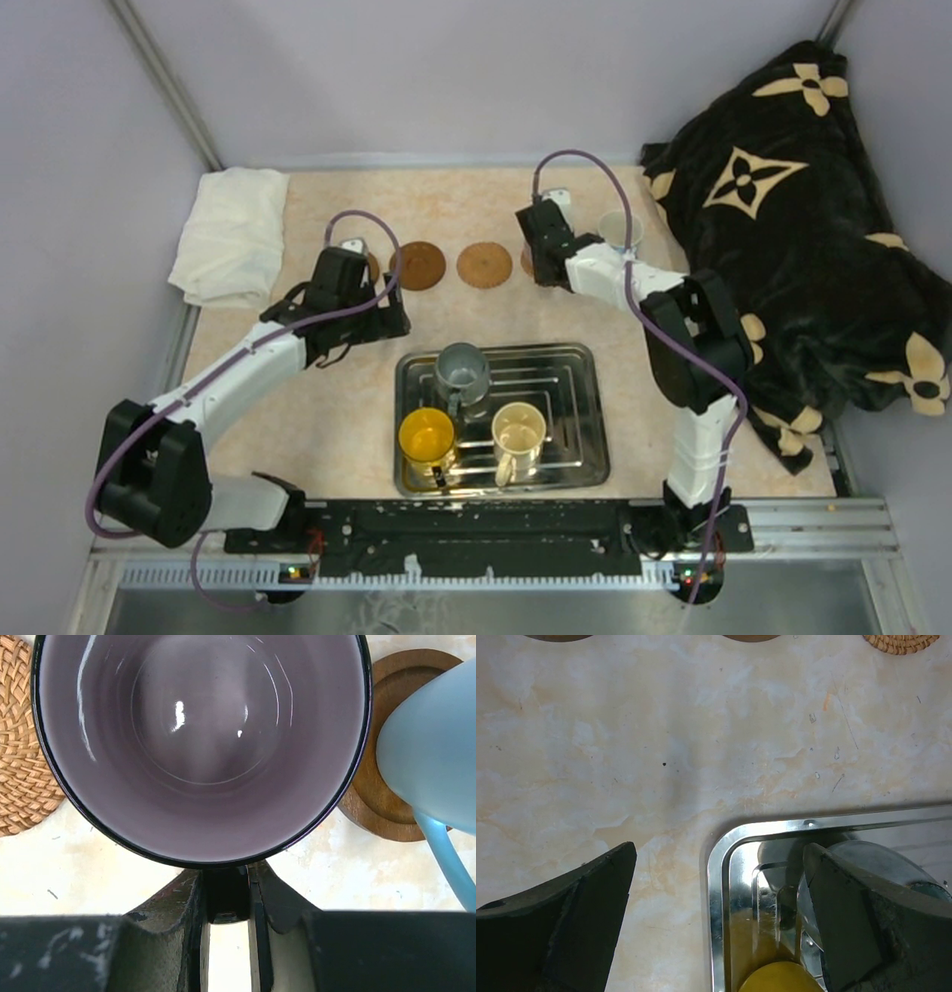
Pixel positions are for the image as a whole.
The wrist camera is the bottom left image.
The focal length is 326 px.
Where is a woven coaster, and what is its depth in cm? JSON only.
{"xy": [5, 775], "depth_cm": 16.7}
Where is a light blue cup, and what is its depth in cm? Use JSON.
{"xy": [457, 751], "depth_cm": 12.2}
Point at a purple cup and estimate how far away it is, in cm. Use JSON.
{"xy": [200, 726], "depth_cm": 12.2}
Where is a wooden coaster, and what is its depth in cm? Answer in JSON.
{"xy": [381, 805], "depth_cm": 19.2}
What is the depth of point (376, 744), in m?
0.185
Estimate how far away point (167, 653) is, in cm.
11.3
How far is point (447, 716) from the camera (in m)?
0.127
